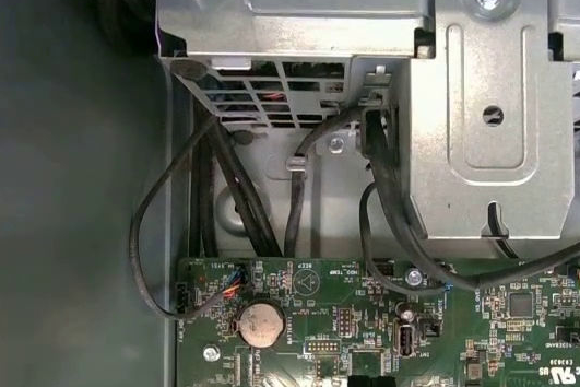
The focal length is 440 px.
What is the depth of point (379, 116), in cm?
14.9
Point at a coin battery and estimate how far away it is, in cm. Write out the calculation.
Position in the image: (262, 323)
Opposite edges: (247, 341), (275, 306)
Apparent span = sqrt((275 - 247)**2 + (341 - 306)**2) = 45 px
Actual span ~ 2.0 cm
Depth = focal length * actual span / apparent span = 440 * 2.0 / 45 = 19.6 cm
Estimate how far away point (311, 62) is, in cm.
13.2
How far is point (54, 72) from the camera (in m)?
0.115
